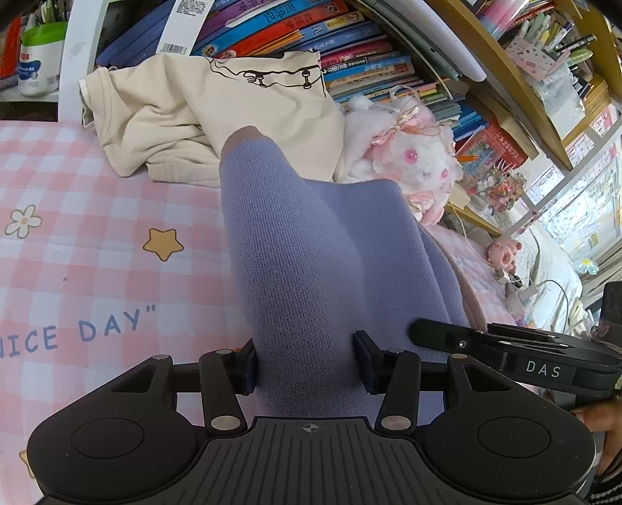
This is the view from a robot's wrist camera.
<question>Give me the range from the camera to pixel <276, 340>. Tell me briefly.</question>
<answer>The z-distance from the camera to pixel <276, 340> is 11.3 centimetres.</answer>
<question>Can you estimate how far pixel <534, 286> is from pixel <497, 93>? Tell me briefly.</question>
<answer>Measured point to point, pixel <497, 93> and pixel <534, 286> are 42.0 centimetres apart.</answer>
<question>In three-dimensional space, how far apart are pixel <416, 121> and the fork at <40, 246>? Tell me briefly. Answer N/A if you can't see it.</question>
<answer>N/A</answer>
